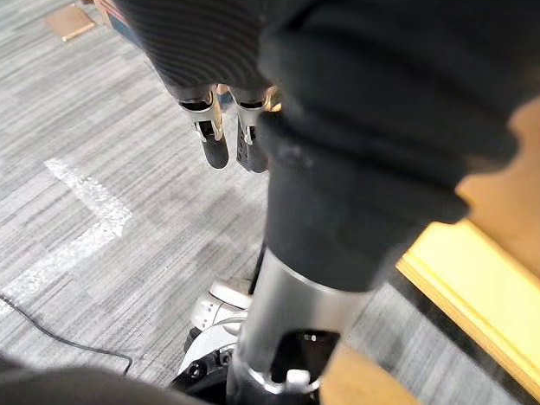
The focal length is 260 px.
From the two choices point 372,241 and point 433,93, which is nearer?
point 433,93

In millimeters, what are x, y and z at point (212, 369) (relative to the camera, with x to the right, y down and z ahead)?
(-40, 117, 183)

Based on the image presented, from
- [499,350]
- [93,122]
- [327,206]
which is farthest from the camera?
[93,122]

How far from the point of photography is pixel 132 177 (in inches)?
23.96

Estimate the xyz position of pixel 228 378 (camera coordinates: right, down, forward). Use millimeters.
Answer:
(-18, 79, 116)

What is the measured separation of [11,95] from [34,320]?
0.529 meters

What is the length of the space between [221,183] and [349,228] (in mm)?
587

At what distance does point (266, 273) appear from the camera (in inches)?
3.31

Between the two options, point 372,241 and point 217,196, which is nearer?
point 372,241

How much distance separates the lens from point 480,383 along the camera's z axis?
0.571 meters

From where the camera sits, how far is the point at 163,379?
48.2cm

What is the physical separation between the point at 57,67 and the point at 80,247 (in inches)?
19.27

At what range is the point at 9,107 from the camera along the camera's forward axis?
0.625 m

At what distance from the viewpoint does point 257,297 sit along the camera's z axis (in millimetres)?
92

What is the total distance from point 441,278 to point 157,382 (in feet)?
1.806

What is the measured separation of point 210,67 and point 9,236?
2.211ft

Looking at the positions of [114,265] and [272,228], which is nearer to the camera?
[272,228]

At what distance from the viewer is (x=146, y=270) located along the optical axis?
0.543 m

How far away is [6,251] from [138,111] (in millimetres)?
404

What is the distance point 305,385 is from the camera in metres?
0.098

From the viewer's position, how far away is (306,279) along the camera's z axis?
7.6cm

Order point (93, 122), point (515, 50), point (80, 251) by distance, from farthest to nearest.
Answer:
1. point (93, 122)
2. point (80, 251)
3. point (515, 50)

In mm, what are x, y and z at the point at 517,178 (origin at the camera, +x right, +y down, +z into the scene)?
(375, -36, 390)
